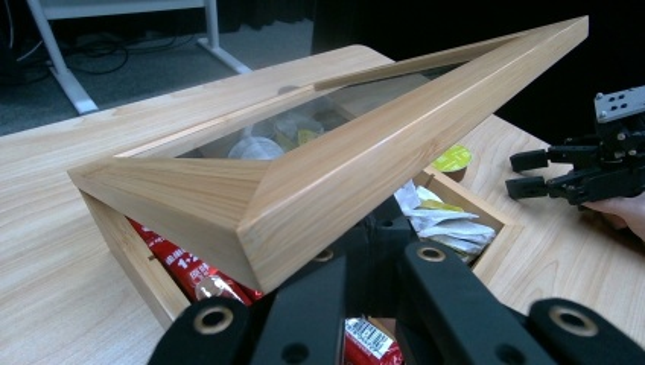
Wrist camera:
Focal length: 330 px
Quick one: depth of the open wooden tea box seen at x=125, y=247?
19.2 cm
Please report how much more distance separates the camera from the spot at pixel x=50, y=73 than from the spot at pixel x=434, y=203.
129.2 cm
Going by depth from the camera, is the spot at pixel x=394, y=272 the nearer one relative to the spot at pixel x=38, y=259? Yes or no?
yes
